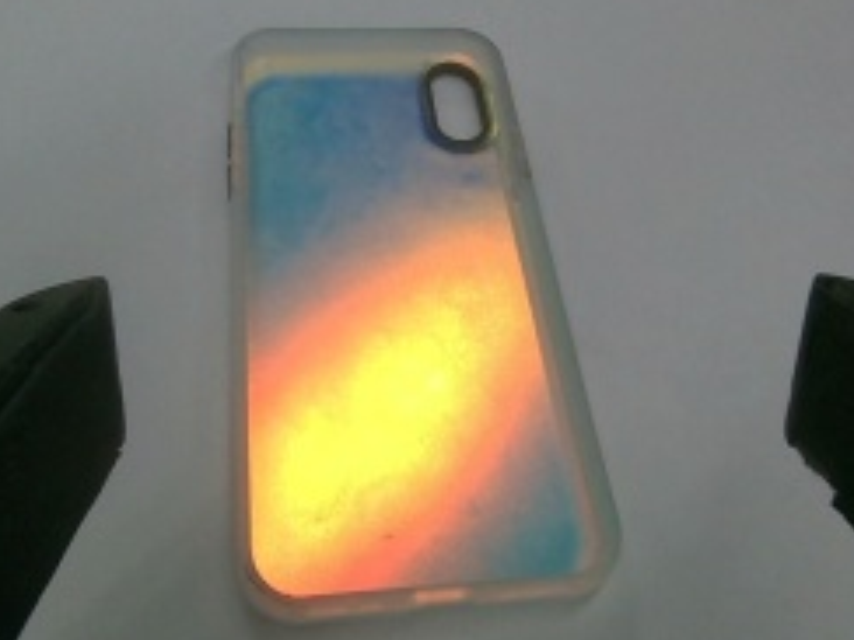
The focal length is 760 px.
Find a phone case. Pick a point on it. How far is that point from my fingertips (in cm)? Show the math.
Where the fingertips would meet: at (440, 313), depth ≈ 11.4 cm
Phone case: at (428, 498), depth ≈ 15.6 cm
Forward = object depth - fingertip depth = 15.6 - 11.4 = 4.2 cm
Right of the fingertips ≈ 0.1 cm
Down from the fingertips ≈ 4.1 cm
Total distance = √(forward² + right² + down²) = √(4.2² + 0.1² + 4.1²) = 5.9 cm
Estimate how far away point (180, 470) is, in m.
0.153
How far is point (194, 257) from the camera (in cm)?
17.8
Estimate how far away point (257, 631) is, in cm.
14.0
